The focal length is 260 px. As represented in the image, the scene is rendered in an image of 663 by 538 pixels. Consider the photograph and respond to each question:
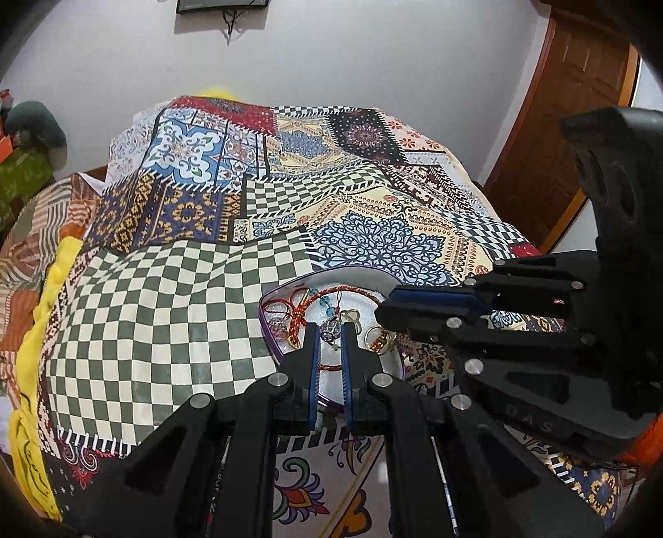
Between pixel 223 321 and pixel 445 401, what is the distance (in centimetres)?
15.4

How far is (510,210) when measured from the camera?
1.621 m

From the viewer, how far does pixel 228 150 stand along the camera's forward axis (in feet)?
1.178

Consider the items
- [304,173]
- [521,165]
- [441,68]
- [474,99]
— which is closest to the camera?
[304,173]

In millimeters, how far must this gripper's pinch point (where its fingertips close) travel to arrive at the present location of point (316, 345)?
29

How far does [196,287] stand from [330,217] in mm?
149

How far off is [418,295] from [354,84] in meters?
1.375

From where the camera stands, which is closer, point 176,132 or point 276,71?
point 176,132

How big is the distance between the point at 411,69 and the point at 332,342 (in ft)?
5.083

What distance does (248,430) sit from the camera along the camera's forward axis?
0.055 m

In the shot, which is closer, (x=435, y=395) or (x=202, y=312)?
(x=435, y=395)

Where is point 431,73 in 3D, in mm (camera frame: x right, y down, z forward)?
(589, -1153, 1102)

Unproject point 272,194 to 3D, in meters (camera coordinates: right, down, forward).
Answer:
(-0.086, -0.104, 0.350)

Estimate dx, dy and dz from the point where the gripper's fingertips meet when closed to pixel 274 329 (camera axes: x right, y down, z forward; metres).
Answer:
(-0.035, 0.004, 0.020)

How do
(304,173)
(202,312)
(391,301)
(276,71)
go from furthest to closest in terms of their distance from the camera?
(276,71), (304,173), (202,312), (391,301)

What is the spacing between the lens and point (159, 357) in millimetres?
139

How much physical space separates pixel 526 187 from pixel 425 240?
6.253 ft

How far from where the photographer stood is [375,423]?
6.6cm

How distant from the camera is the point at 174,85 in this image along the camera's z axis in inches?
30.75

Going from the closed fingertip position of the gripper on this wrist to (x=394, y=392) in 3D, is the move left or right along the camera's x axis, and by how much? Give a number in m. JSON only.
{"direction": "right", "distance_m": 0.020}

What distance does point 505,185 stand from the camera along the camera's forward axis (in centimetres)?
163.8

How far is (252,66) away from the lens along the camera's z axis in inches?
34.27

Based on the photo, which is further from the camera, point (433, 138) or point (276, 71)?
point (433, 138)

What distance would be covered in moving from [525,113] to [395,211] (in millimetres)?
2069

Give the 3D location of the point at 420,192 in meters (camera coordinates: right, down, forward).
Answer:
(0.138, -0.116, 0.369)

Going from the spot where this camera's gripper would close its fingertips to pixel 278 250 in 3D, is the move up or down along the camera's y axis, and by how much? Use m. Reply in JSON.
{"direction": "up", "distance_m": 0.049}

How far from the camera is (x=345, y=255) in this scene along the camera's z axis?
224 mm
